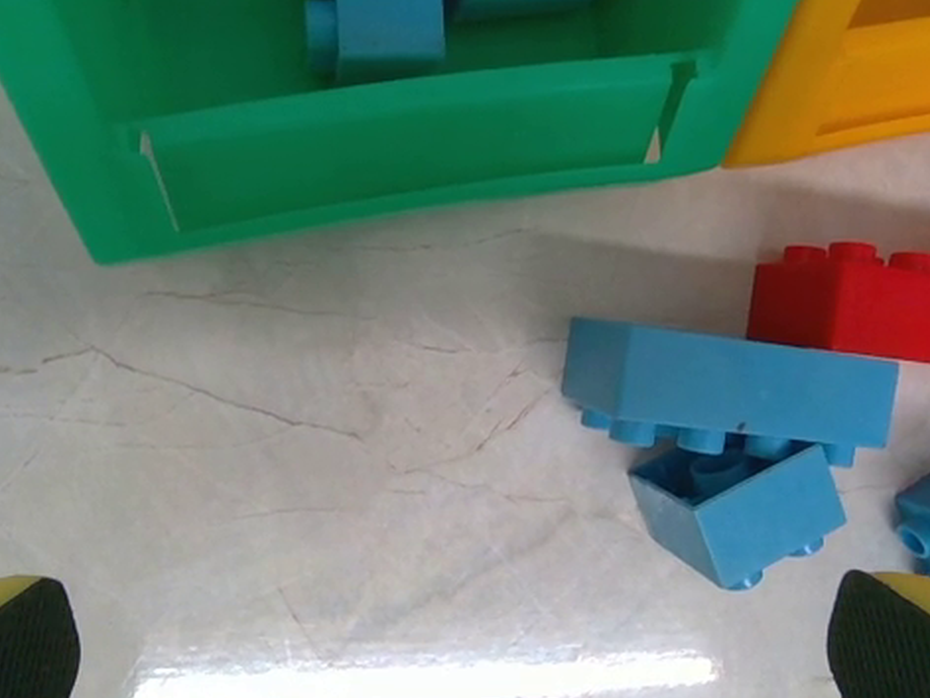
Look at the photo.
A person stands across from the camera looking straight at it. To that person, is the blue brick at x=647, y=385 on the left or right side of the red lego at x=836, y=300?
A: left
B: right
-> B
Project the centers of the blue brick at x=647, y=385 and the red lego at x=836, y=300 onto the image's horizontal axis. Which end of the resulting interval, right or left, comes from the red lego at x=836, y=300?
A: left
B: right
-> B
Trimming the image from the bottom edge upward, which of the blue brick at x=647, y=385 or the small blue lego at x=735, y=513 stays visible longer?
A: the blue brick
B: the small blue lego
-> A
